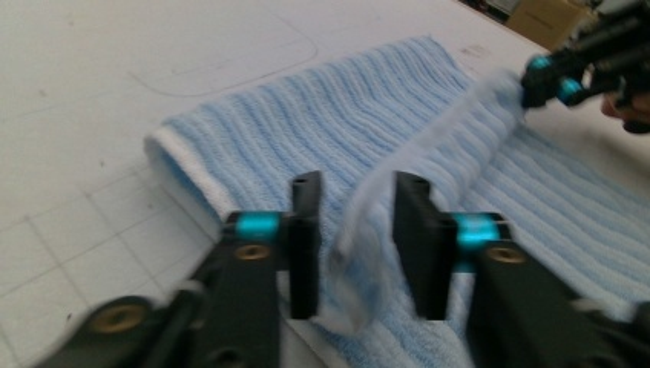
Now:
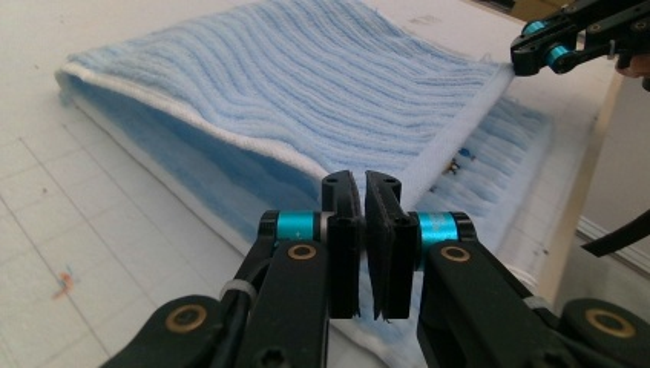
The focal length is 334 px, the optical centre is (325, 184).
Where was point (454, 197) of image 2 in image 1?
hidden
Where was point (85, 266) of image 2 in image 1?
out of view
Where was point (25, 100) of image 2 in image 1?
[29, 149]
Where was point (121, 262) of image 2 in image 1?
out of view
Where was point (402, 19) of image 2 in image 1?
[451, 47]
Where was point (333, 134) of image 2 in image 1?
hidden
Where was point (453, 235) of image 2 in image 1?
on the gripper
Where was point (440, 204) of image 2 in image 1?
hidden
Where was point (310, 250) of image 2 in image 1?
on the gripper
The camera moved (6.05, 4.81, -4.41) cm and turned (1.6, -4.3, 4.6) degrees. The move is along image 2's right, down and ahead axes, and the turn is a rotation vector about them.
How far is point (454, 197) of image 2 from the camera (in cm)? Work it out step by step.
Same point in image 1: hidden, so can't triangulate
Estimated depth ≈ 20.1 cm
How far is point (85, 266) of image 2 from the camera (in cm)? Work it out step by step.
Same point in image 1: out of view, so can't triangulate
Estimated depth ≈ 13.4 cm
